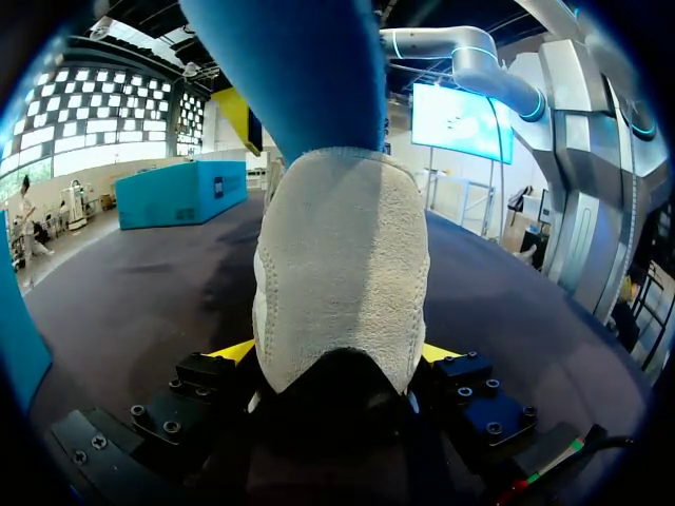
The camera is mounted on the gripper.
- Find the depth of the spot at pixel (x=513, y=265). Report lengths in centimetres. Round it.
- 31 centimetres
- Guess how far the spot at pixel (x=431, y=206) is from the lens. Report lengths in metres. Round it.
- 4.06 metres
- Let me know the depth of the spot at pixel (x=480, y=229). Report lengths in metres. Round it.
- 2.87 metres
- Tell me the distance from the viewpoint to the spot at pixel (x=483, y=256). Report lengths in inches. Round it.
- 13 inches
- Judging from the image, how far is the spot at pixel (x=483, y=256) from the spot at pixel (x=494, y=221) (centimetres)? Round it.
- 334 centimetres
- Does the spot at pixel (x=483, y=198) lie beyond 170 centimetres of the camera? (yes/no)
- Yes
